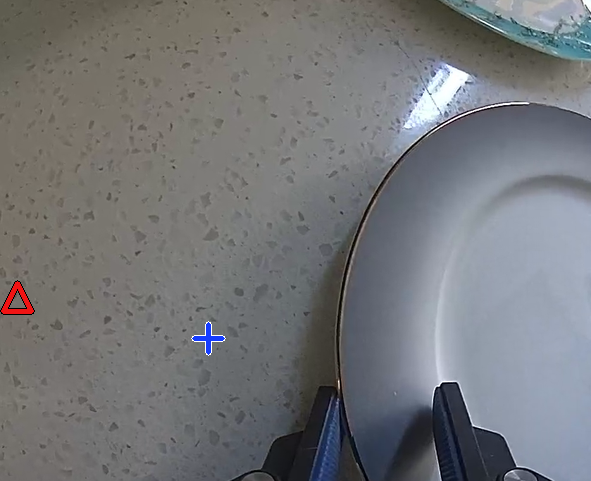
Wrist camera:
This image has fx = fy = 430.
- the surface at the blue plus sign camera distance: 13.7 cm
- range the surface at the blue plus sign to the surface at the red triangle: 7.5 cm
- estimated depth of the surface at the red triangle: 13.4 cm
